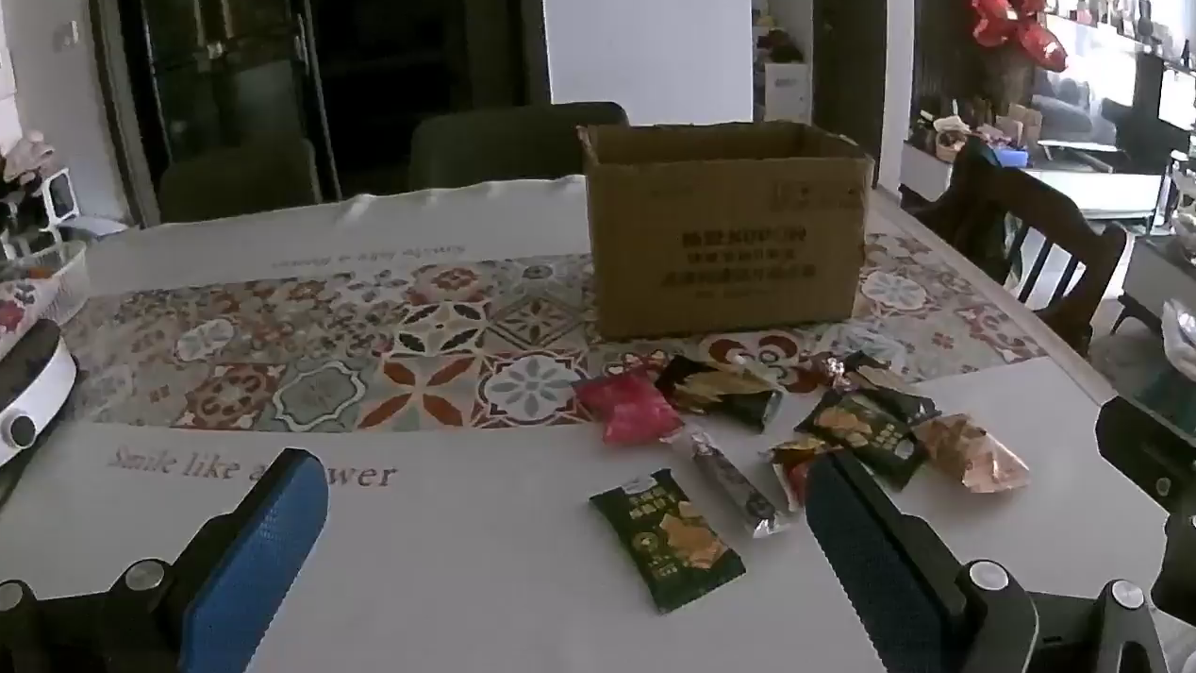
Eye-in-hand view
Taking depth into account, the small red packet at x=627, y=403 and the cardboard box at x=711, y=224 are 6 inches apart.
